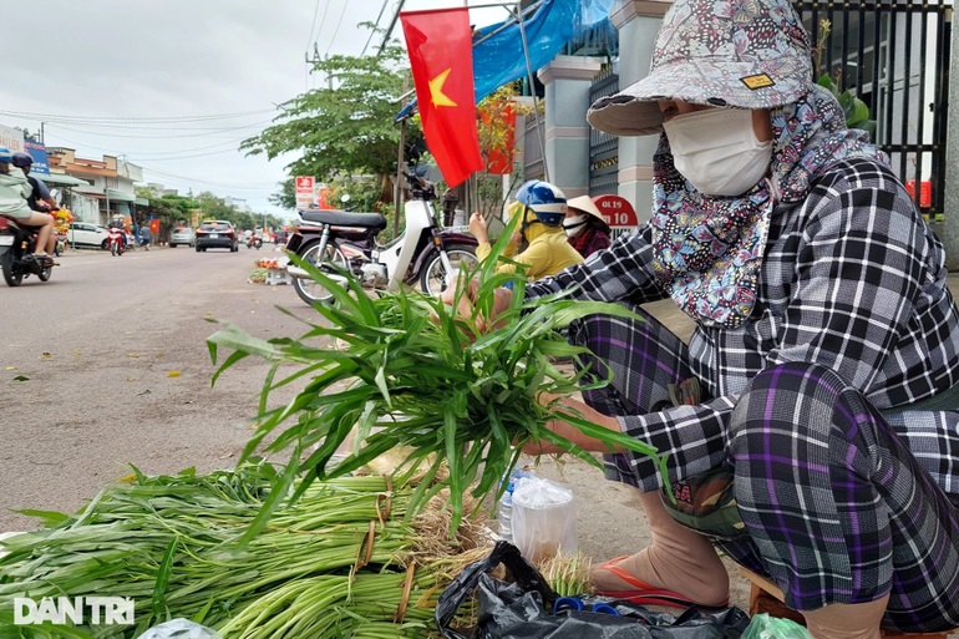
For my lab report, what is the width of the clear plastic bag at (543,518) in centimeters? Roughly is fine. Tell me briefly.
Approximately 9 cm.

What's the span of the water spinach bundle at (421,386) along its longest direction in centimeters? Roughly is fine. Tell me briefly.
Somewhere around 39 cm.

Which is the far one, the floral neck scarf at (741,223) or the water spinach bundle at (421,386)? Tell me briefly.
That would be the floral neck scarf.

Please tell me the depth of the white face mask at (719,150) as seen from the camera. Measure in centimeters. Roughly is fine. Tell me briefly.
The white face mask at (719,150) sits about 134 cm away.

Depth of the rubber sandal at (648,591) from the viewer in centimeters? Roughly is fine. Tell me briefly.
Somewhere near 143 cm.

